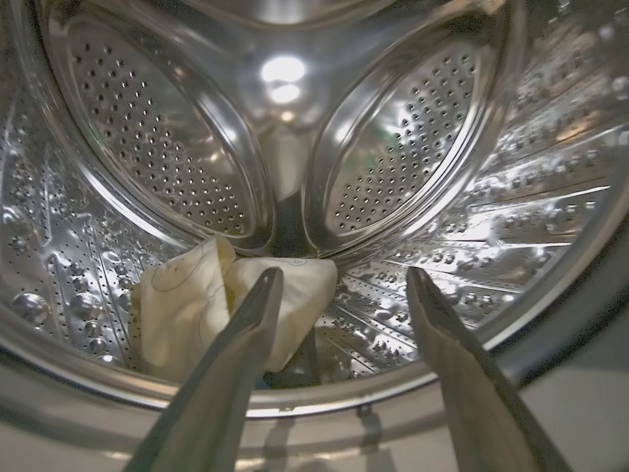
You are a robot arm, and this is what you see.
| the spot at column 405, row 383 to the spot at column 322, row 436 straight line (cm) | 6 |
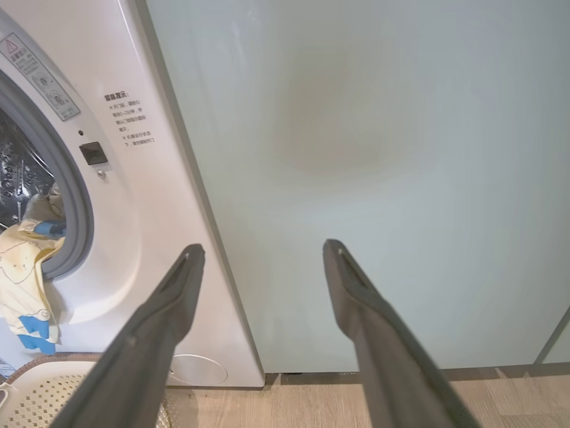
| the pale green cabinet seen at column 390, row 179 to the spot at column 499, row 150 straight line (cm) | 9 |
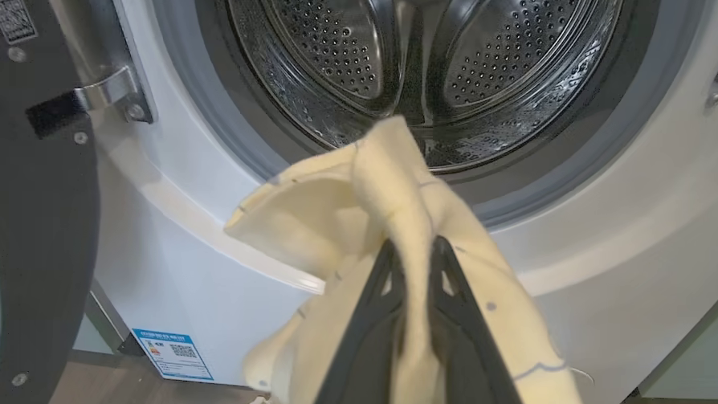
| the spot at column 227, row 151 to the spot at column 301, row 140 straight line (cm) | 7 |
